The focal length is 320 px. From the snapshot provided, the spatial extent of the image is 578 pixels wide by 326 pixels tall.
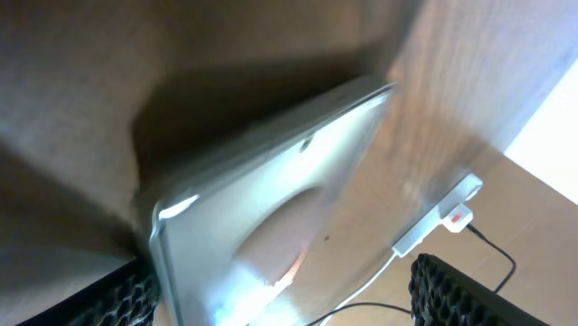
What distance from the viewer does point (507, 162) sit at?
0.960m

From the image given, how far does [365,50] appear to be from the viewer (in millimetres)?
90

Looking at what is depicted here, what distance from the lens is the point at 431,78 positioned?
0.139 meters

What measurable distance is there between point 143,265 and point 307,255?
14.5 cm

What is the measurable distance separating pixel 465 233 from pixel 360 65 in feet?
3.362

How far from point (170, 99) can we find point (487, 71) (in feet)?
0.651

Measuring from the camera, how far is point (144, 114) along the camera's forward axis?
5.8 cm

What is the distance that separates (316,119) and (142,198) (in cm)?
4.6

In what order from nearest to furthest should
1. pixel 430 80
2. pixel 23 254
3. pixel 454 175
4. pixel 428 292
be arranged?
1. pixel 23 254
2. pixel 428 292
3. pixel 430 80
4. pixel 454 175

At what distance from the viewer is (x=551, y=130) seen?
27.56 inches

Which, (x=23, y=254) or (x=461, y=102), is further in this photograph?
(x=461, y=102)

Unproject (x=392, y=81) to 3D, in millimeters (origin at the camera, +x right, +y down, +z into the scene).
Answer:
(37, -29, 116)

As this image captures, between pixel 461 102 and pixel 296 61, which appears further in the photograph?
pixel 461 102

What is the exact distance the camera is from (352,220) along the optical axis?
236 millimetres

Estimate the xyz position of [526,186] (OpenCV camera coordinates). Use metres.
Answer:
(0.682, 0.067, 0.925)

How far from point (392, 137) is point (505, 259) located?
964 mm

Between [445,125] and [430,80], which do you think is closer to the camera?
[430,80]

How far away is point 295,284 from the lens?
26.9 centimetres

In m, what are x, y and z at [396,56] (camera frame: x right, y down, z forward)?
(0.035, -0.035, 0.104)

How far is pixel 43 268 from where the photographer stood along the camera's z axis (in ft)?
0.226

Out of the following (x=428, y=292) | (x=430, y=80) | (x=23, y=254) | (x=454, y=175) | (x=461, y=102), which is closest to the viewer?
(x=23, y=254)

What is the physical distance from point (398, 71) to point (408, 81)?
0.048 ft

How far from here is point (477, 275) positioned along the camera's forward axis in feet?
3.015
